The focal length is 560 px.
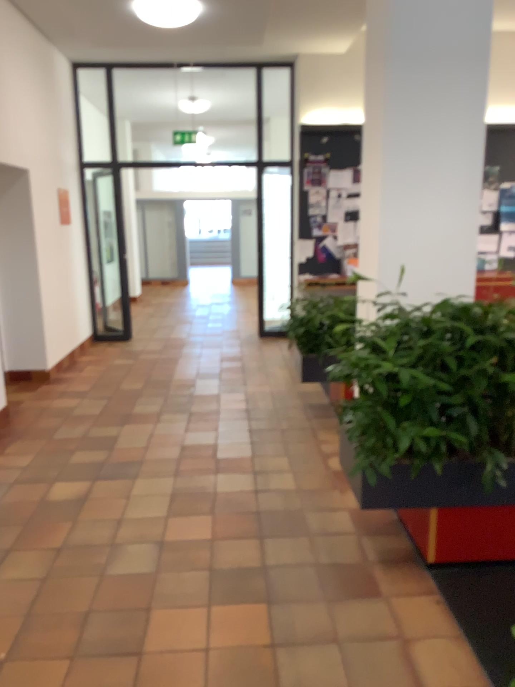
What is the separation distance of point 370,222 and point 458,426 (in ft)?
4.47

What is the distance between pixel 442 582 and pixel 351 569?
15.9 inches

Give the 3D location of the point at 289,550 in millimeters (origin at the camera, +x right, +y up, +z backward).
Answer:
(164, -1053, -2756)

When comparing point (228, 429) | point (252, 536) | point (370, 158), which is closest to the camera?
point (252, 536)

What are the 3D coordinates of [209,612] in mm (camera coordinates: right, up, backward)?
(-197, -1151, -2338)

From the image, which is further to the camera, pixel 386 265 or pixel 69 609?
pixel 386 265

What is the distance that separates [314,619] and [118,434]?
236 centimetres

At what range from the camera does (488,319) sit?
2.47 meters

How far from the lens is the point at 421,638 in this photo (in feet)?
7.13

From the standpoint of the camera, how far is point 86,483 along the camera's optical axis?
348 centimetres

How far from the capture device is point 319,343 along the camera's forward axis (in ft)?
14.7

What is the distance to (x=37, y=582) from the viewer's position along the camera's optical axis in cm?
254

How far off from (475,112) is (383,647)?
2746 mm

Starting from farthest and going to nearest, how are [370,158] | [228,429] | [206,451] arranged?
[228,429] → [206,451] → [370,158]

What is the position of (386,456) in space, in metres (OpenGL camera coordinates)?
(0.57, -0.53, -2.45)

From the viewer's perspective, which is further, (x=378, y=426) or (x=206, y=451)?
(x=206, y=451)

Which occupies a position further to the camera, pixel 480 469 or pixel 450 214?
pixel 450 214

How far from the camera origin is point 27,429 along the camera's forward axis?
4336mm

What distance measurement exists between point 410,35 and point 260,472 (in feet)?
8.89

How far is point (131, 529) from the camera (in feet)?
9.75

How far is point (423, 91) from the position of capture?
314 centimetres

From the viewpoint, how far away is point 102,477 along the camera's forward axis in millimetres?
3555

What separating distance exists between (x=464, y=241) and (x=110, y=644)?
9.07 feet
